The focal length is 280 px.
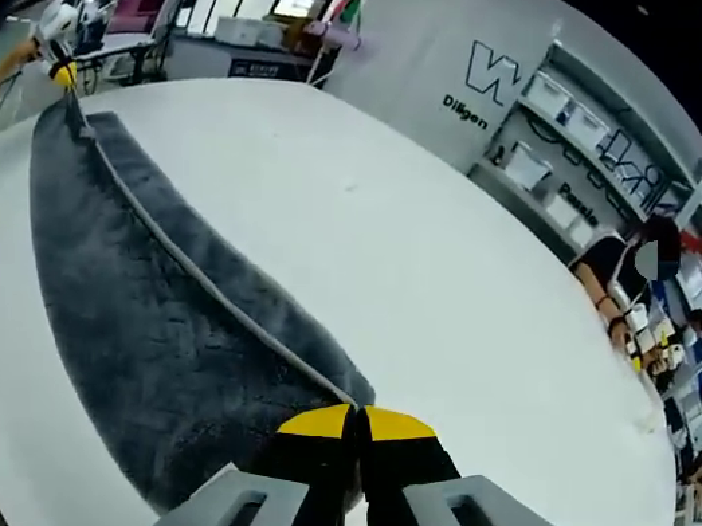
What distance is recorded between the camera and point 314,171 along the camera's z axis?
0.447m

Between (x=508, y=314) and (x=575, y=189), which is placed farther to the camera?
(x=575, y=189)

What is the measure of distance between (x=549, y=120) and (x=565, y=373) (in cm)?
176.3

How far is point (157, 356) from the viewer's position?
15.5 centimetres

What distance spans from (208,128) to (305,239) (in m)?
0.329

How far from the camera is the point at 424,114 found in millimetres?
2312

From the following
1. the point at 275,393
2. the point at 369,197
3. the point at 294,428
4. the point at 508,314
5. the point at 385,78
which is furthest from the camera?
the point at 385,78

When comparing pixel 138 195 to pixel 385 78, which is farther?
pixel 385 78

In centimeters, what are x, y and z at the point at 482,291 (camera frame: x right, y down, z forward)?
(19.8, 4.2, 39.4)

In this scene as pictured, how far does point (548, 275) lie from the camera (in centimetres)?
59.3

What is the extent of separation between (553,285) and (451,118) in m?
2.171

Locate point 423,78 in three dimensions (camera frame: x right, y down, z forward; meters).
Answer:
(0.658, -1.695, 2.144)

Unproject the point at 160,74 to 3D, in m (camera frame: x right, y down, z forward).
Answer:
(-2.077, -2.114, 2.074)

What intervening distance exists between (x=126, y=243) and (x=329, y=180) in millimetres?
313

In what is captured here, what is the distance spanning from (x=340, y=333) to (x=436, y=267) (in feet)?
0.651

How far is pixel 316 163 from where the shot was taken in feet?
1.541

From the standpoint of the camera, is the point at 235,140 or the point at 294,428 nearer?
the point at 294,428

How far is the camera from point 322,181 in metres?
0.429

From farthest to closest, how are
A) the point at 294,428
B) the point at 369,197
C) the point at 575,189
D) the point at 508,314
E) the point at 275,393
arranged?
the point at 575,189 → the point at 369,197 → the point at 508,314 → the point at 275,393 → the point at 294,428

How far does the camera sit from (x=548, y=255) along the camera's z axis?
0.723 m

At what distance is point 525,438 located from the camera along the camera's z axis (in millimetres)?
229

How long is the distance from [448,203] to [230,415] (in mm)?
579

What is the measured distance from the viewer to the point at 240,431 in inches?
5.50
